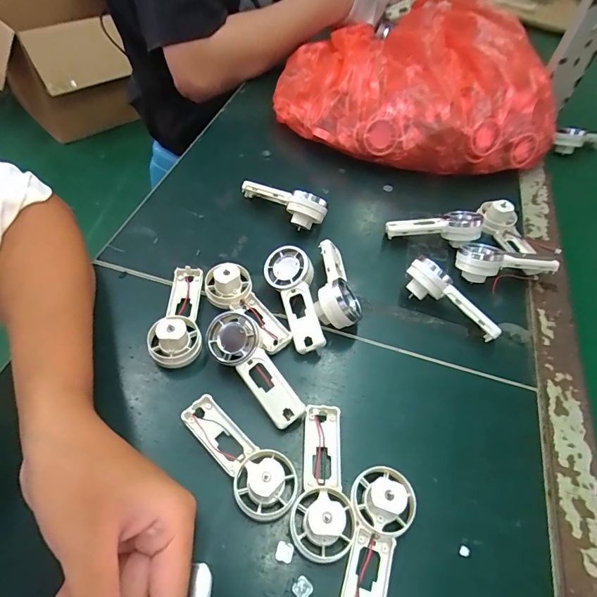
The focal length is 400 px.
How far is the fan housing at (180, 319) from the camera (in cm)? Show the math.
Endpoints: (177, 267), (176, 369)
Real size ≈ 8.2 cm
Size in pixels = √((177 − 176)² + (369 − 267)²) = 102 px
Depth = focal length × real size / size in pixels = 400 × 8.2 / 102 = 32.2 cm
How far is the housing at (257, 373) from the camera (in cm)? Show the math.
Endpoints: (219, 314), (286, 428)
Real size ≈ 9.8 cm
Size in pixels = √((286 − 219)² + (428 − 314)²) = 132 px
Depth = focal length × real size / size in pixels = 400 × 9.8 / 132 = 29.7 cm
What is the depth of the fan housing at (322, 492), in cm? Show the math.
Endpoints: (322, 405), (322, 564)
Real size ≈ 10.2 cm
Size in pixels = 564 − 405 = 159 px
Depth = focal length × real size / size in pixels = 400 × 10.2 / 159 = 25.7 cm
